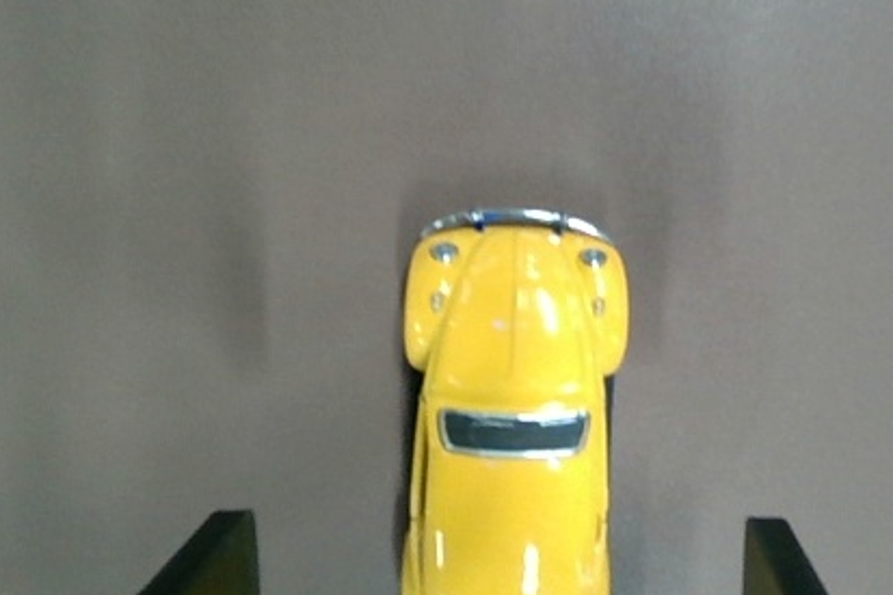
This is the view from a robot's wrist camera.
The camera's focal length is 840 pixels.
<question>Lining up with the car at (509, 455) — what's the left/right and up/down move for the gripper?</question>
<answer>0 millimeters right, 16 millimeters up.</answer>
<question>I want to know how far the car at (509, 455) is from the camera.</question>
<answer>163 millimeters.</answer>
